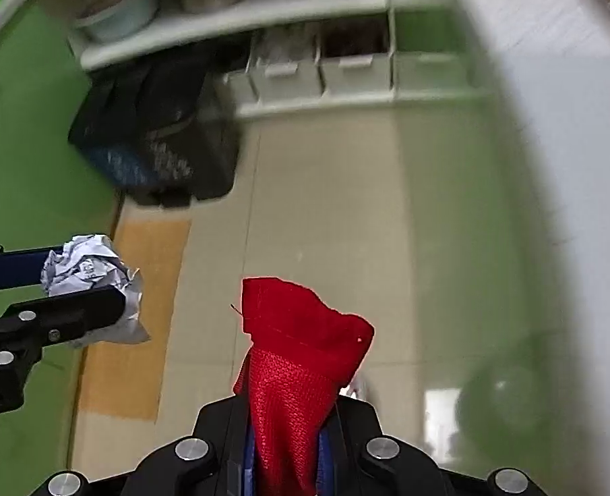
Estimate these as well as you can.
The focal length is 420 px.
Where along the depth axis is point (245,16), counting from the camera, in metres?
Maybe 1.010 metres.
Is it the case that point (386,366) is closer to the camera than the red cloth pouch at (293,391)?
no
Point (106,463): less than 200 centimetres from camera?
yes
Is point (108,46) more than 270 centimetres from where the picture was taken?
no
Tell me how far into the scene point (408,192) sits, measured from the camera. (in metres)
1.139 metres.
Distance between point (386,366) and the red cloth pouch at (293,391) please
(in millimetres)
887 millimetres
